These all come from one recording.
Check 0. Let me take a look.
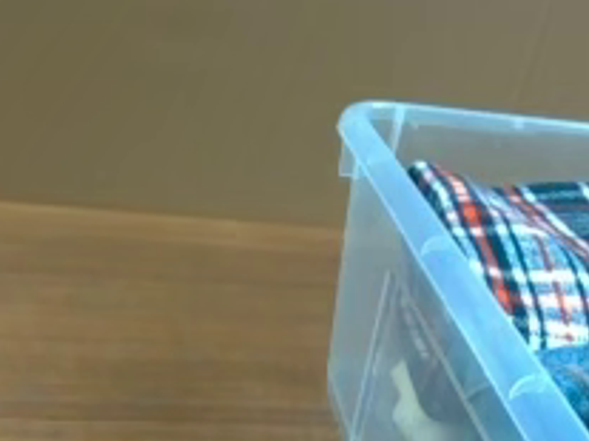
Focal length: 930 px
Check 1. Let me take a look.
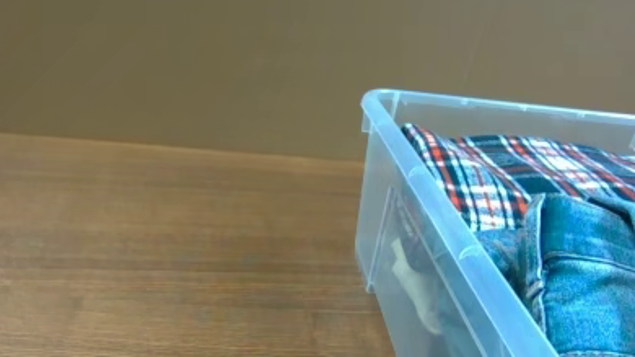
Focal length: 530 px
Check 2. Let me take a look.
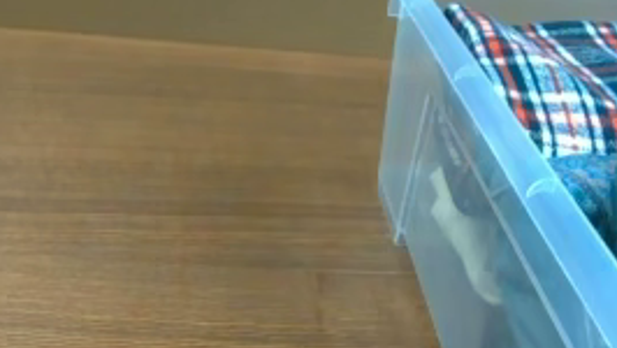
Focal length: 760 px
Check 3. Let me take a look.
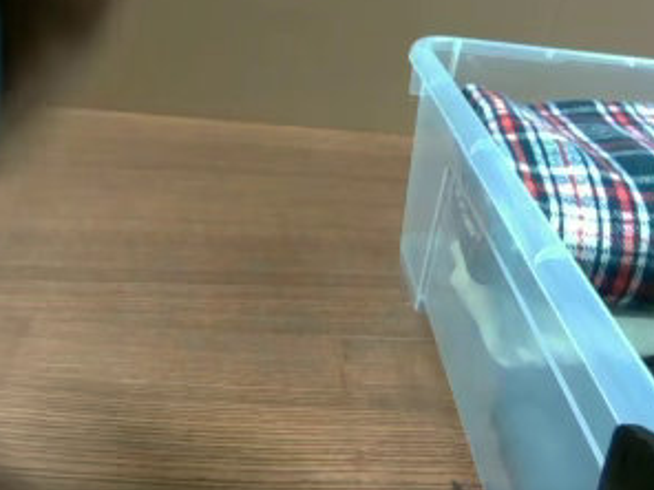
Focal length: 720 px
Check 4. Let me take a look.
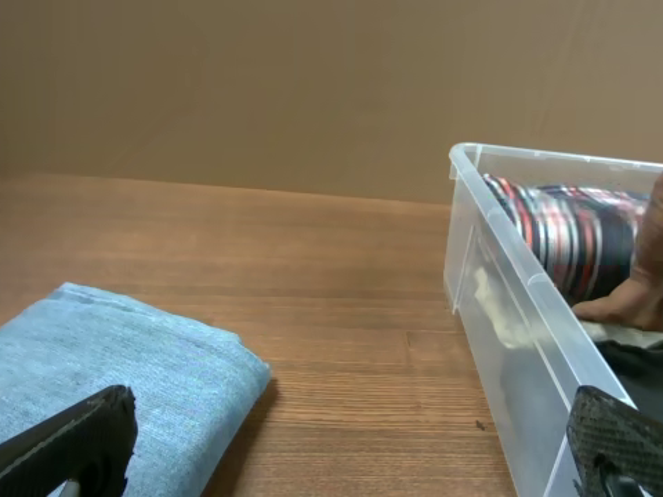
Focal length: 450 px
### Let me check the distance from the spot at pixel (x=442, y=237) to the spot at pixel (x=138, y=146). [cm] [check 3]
27.7 cm.

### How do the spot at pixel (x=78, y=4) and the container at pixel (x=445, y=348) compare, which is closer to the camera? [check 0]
The container at pixel (x=445, y=348).

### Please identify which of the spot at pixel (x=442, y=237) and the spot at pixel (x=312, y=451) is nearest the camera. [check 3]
The spot at pixel (x=312, y=451).

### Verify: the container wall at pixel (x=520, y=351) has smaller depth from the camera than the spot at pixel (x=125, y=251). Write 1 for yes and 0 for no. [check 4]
1

